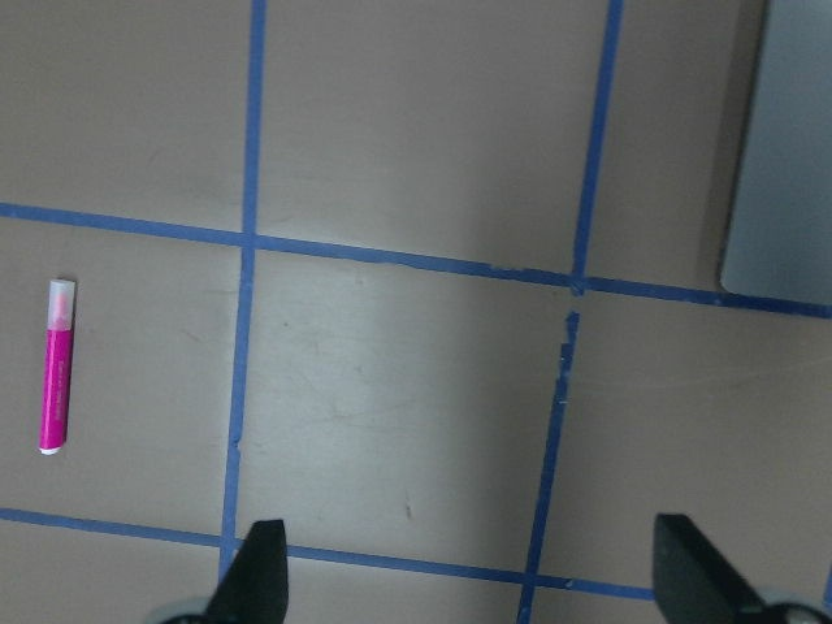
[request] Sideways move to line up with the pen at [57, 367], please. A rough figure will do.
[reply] 28 cm left.
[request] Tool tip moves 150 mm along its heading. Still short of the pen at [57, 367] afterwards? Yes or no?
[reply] Yes.
